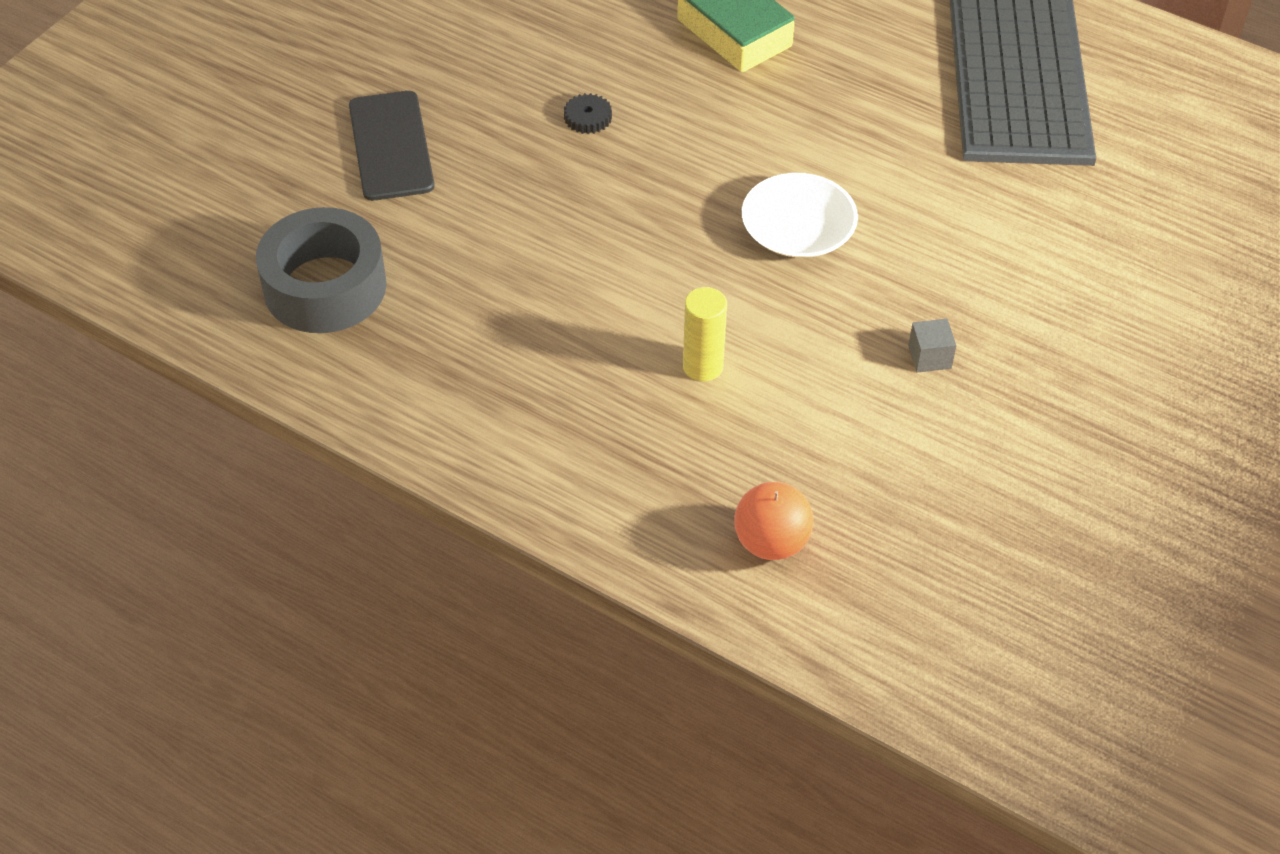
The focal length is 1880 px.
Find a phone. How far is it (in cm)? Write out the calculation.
Pixel: (391, 145)
Edges: (356, 151), (425, 139)
Span in the image = sqrt((425 - 356)^2 + (151 - 139)^2) = 70 px
Actual span ≈ 6.9 cm
Depth = focal length * actual span / span in the image = 1880 * 6.9 / 70 = 185.3 cm
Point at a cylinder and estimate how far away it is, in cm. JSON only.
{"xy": [704, 334], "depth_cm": 164.0}
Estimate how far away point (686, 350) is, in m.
1.671
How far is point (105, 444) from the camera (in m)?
2.503
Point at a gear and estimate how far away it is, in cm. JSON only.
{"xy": [587, 113], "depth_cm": 189.1}
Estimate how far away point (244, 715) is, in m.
2.253
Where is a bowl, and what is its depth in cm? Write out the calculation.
Pixel: (799, 215)
Edges: (742, 215), (856, 215)
Span in the image = 856 - 742 = 114 px
Actual span ≈ 10.9 cm
Depth = focal length * actual span / span in the image = 1880 * 10.9 / 114 = 179.8 cm
